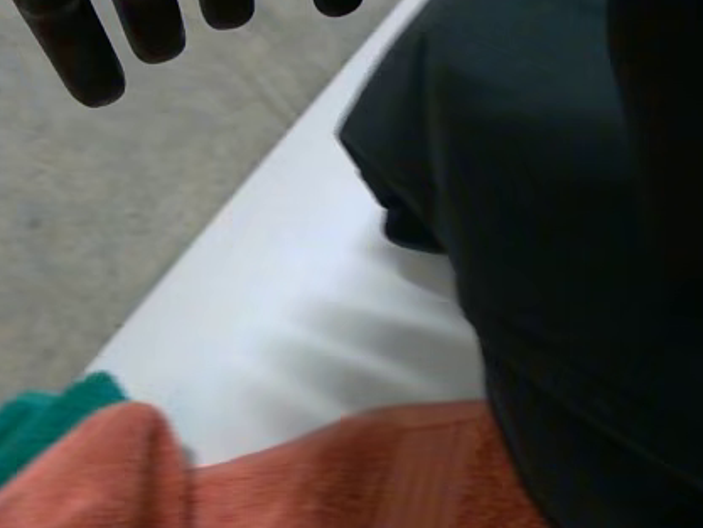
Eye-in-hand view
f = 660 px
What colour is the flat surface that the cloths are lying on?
White
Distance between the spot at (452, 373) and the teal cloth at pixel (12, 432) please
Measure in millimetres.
209 mm
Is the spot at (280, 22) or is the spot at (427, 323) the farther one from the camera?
The spot at (280, 22)
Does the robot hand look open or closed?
Open
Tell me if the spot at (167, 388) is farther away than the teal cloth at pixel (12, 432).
Yes
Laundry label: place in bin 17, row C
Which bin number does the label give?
Bin 17
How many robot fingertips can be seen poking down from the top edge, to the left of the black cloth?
There are four fingertips.
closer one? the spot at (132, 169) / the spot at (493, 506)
The spot at (493, 506)
